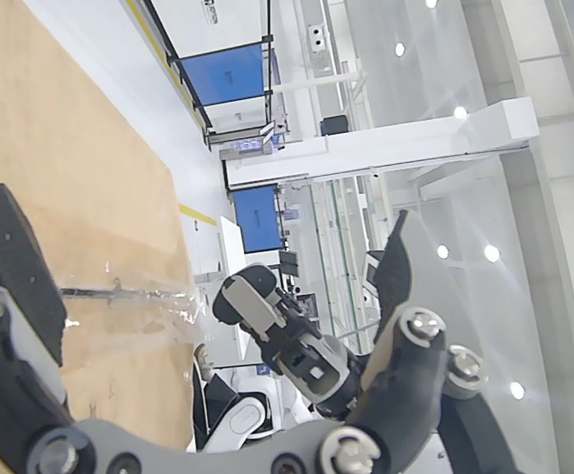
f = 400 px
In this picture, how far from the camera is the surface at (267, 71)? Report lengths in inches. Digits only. 188.6
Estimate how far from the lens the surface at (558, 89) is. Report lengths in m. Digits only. 7.907
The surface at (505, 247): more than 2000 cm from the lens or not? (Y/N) N
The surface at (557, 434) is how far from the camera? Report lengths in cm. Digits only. 901.5
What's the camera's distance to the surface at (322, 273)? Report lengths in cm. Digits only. 1013.5
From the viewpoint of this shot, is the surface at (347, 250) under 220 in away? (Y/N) N
